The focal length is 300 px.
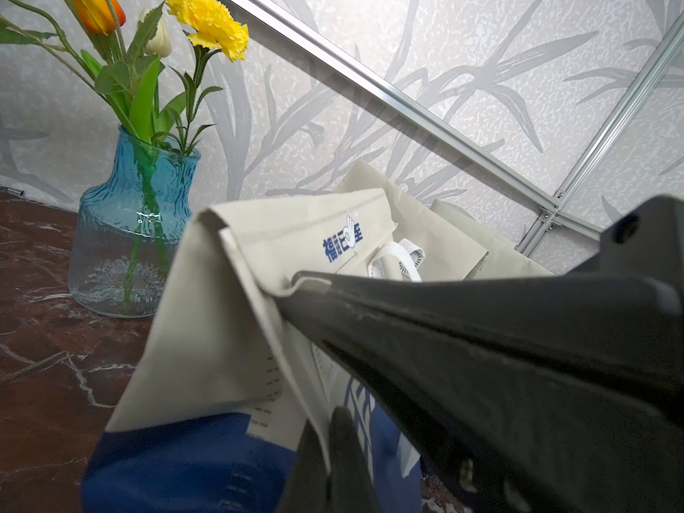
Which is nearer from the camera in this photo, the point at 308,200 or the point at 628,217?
the point at 628,217

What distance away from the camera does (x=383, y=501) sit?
0.112 m

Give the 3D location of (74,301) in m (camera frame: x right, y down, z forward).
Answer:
(-0.310, 0.048, 0.338)

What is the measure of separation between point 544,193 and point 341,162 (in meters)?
0.569

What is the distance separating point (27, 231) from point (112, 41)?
0.959 feet

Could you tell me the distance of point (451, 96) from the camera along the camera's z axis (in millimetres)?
650

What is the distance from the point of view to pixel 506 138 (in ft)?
2.449

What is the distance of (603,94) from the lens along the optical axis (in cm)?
78.0

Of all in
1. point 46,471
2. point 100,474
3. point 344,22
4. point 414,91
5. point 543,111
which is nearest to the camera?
point 100,474

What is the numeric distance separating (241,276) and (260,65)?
55.0 centimetres

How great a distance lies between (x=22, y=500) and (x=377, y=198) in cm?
30.5

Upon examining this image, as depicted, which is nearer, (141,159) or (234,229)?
(234,229)

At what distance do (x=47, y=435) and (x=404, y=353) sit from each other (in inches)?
12.42

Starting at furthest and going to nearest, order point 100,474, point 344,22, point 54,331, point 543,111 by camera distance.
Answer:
1. point 543,111
2. point 344,22
3. point 54,331
4. point 100,474

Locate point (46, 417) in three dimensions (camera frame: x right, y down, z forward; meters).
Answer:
(-0.242, 0.123, 0.239)

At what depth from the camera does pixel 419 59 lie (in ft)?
1.944

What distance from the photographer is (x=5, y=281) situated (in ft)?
1.035

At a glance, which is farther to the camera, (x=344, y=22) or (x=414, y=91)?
(x=414, y=91)

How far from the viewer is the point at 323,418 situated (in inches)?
3.19

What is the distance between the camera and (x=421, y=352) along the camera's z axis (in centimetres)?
6.4

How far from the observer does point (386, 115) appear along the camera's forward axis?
0.621 metres

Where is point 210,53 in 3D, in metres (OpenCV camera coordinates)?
(-0.129, -0.187, 0.289)

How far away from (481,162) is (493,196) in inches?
5.84
